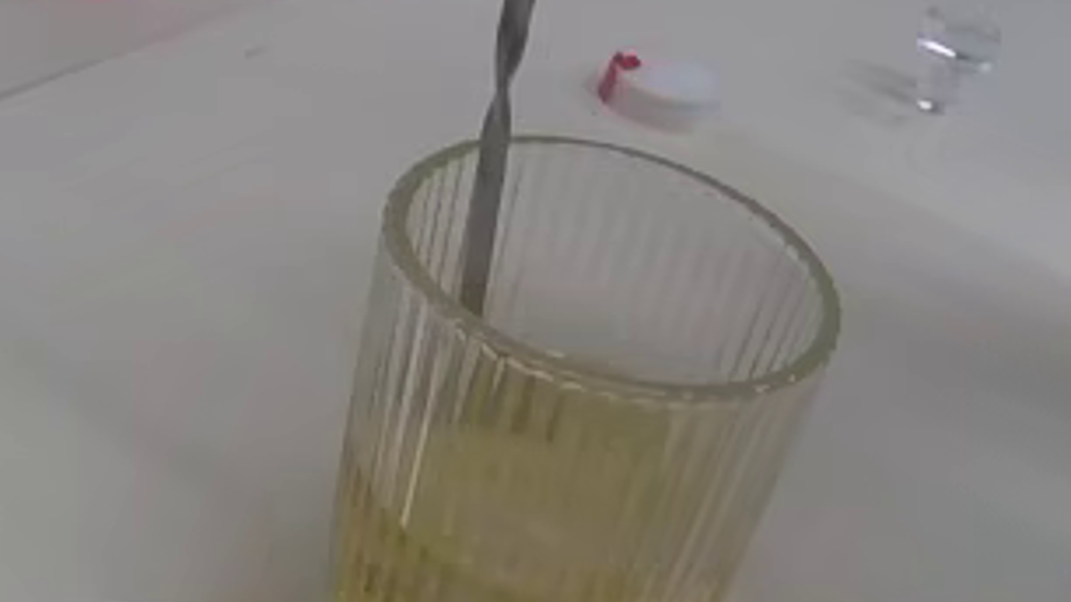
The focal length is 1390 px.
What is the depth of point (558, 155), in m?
0.217
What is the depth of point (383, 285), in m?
0.185
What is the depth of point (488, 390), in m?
0.182
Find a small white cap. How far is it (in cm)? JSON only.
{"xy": [673, 96], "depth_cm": 43.1}
